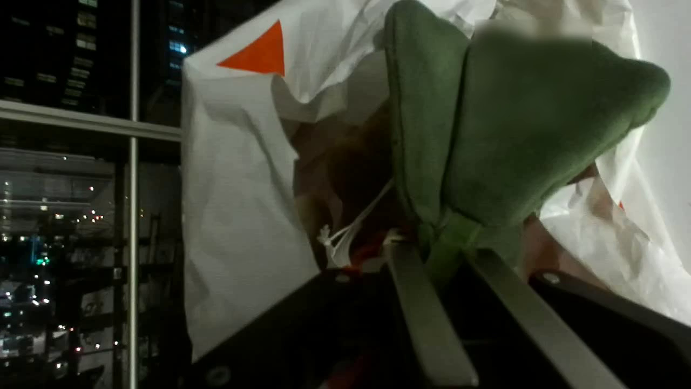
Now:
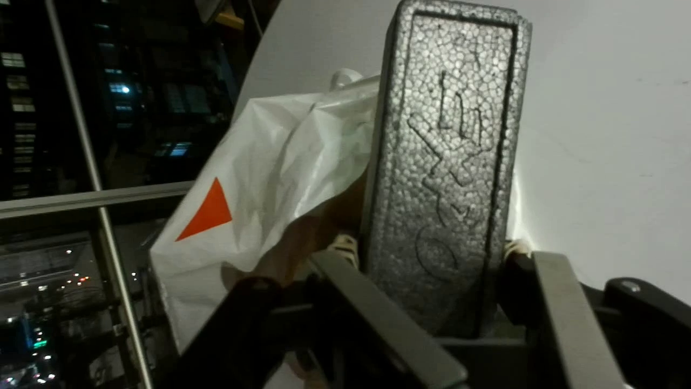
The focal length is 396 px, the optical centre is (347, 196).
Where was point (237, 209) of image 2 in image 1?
[294, 61]
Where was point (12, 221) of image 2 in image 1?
[46, 130]
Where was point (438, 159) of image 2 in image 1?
out of view
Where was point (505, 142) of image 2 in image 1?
out of view
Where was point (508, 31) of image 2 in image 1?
out of view
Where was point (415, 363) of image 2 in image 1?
on the gripper
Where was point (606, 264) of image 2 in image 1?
out of view
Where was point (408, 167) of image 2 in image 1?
out of view
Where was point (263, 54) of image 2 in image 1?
out of view
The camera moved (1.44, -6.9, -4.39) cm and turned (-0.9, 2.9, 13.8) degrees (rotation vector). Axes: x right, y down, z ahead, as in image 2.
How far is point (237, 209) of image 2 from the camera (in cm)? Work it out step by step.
In image 1: (294, 61)
Lens distortion: small
With the camera's turn undone = (294, 61) rotated by (0.9, -2.9, -13.8) degrees = (241, 72)
Shift in y = 72 - 209 = -137 px
Pixels from centre = 72 - 196 = -124 px
Depth = (focal length * move down - pixels from centre * move ahead) / shift = (396 * (-6.9) - (-124) * (-4.39)) / (-137) = (-2732.4 - 544.36) / (-137) = -3276.76 / (-137) = 23.9 cm
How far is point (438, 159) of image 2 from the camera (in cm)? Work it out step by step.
In image 1: out of view, so can't triangulate
Estimated depth: about 13.3 cm
